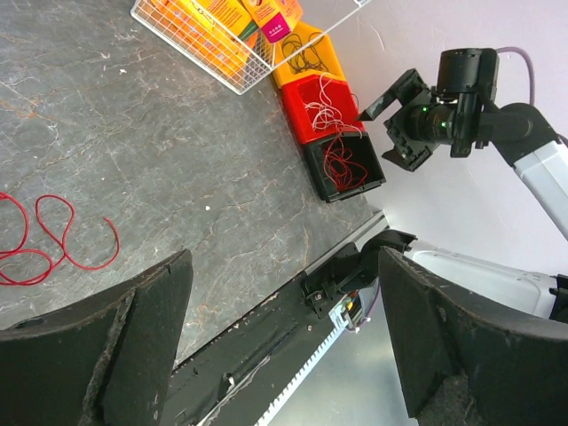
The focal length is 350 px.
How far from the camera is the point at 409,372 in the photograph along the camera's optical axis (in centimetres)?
11.1

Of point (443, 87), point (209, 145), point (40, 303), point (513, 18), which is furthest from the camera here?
point (513, 18)

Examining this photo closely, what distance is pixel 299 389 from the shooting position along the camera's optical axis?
488 mm

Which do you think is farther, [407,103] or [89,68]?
[407,103]

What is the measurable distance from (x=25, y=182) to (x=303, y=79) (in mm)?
495

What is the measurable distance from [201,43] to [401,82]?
1.014ft

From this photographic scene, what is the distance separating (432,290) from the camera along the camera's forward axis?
0.096m

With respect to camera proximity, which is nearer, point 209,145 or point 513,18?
point 209,145

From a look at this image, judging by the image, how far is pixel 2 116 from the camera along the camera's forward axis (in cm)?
32.1

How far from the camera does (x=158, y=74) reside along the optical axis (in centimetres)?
47.7

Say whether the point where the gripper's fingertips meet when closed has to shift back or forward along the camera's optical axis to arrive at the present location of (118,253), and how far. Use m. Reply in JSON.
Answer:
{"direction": "forward", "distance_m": 0.214}

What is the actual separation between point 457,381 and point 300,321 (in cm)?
46.9

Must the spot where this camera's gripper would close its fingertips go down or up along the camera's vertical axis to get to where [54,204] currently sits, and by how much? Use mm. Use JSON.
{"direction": "up", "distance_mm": 28}

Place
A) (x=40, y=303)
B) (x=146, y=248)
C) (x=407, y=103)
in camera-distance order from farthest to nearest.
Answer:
(x=407, y=103) > (x=146, y=248) > (x=40, y=303)

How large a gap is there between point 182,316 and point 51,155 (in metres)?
0.301

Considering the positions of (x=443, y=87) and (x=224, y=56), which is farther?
(x=224, y=56)

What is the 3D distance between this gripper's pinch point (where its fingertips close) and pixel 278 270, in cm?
39.3

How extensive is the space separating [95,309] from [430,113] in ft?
1.628

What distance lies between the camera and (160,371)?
0.112 meters

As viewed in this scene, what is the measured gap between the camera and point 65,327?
0.071 meters

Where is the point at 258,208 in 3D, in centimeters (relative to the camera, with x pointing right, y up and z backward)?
(-4.8, 0.9, -54.5)

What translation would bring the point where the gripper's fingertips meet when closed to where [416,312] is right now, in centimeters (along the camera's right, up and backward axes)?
(4.1, -1.0, 4.5)

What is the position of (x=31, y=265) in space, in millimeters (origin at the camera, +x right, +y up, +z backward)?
(-227, -46, -303)

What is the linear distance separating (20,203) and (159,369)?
11.43 inches

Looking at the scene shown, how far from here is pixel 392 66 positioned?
2.538 feet

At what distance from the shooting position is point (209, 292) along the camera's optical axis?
43.0 centimetres

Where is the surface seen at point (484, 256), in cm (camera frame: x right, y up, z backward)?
(44.1, -9.5, -78.2)
